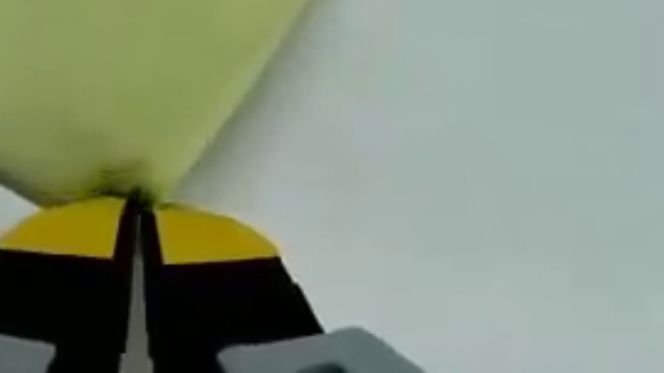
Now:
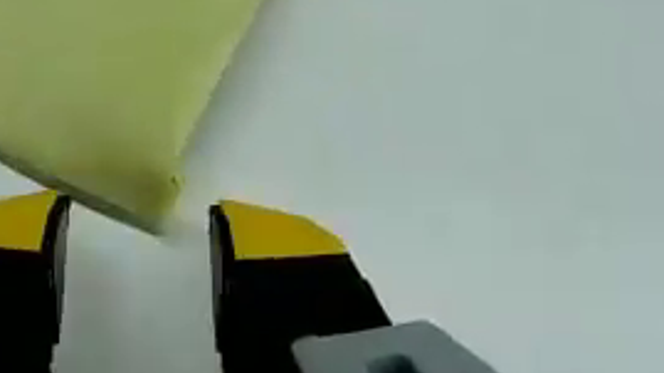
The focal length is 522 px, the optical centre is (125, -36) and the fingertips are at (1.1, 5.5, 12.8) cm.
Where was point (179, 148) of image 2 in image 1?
[183, 171]
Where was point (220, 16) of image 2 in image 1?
[244, 40]
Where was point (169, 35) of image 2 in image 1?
[186, 55]
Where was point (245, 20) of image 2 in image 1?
[271, 45]
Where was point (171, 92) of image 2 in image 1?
[183, 115]
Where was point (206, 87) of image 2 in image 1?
[223, 110]
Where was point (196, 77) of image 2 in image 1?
[213, 100]
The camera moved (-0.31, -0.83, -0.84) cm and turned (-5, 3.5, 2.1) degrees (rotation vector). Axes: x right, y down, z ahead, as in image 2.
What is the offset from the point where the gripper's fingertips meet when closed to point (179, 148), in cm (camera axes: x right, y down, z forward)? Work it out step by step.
In image 1: (183, 171)
Lens distortion: too large to triangulate
Depth by eye ≈ 14.0 cm
Right of the camera ≈ 1.5 cm
Down from the camera ≈ 5.2 cm
From the fingertips = (right, down, depth) - fingertips = (1.5, 5.2, 14.0) - (1.1, 5.5, 12.8) = (0.4, -0.3, 1.2) cm
If I closed now, would that point be between the fingertips? maybe
